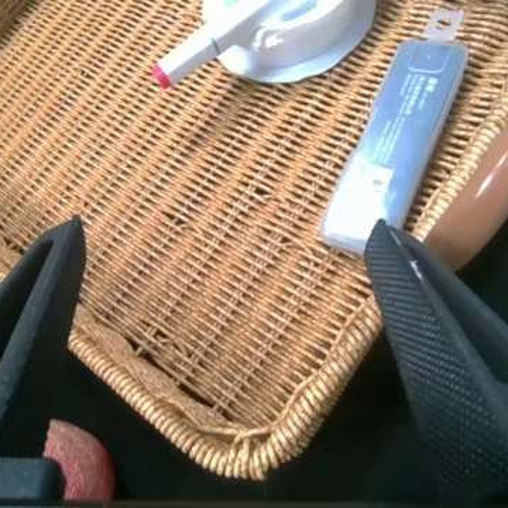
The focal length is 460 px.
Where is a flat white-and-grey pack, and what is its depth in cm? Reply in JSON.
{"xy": [398, 120], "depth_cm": 23.8}
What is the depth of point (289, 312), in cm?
23.9
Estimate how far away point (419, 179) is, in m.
0.229
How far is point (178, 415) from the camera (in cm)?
17.3
